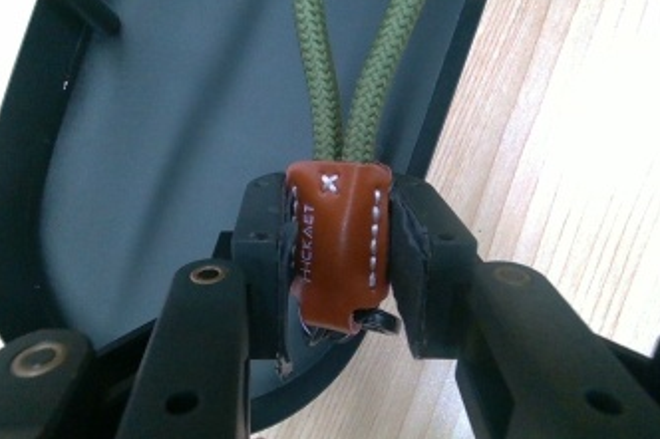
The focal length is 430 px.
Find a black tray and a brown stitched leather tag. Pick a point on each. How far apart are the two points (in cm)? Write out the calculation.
Black tray: at (158, 112), depth ~ 18.5 cm
Brown stitched leather tag: at (338, 191), depth ~ 9.5 cm
Offset in the image plane ~ 8.1 cm
Depth offset = 18.5 - 9.5 = 9.0 cm
Distance = sqrt(offset in the image plane**2 + depth offset**2) = sqrt(8.1**2 + 9.0**2) = 12.1 cm
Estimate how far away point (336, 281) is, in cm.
9.5
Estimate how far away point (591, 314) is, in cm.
18.7
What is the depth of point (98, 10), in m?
0.169
